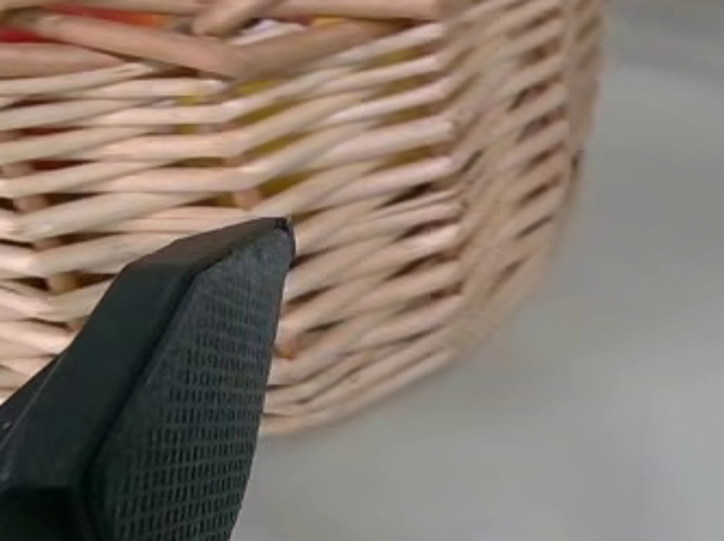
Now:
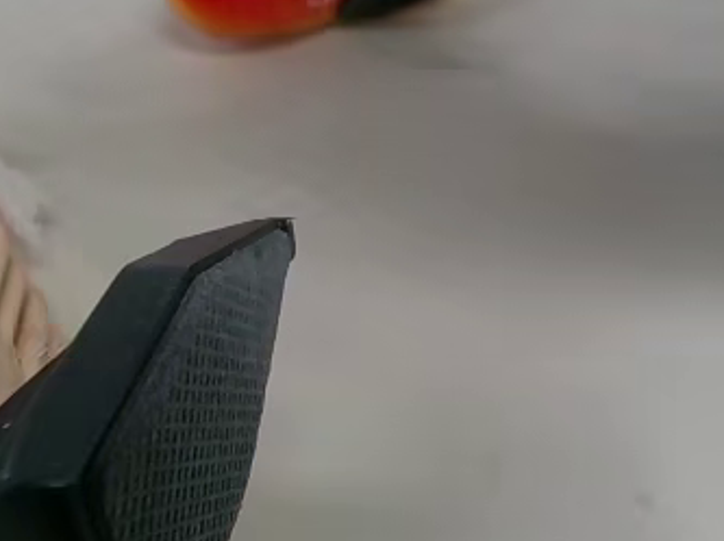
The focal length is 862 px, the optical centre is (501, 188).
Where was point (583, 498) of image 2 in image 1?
out of view
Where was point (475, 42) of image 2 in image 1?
out of view
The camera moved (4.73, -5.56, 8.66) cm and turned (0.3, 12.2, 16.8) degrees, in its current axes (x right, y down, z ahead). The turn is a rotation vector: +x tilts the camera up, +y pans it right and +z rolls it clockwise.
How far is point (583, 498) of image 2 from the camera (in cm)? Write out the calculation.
In image 1: out of view, so can't triangulate
Estimated depth ~ 17.6 cm
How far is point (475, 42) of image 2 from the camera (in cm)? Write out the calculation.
In image 1: out of view, so can't triangulate
Estimated depth ~ 31.5 cm
